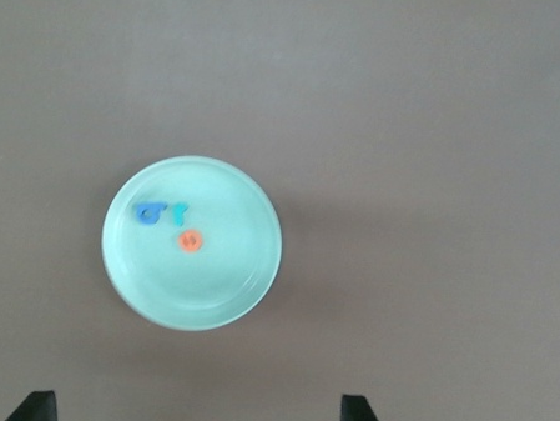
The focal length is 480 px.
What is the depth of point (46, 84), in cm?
52.6
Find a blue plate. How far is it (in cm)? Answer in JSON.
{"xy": [191, 235], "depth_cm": 55.7}
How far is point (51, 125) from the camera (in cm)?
53.6
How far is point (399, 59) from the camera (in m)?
0.513
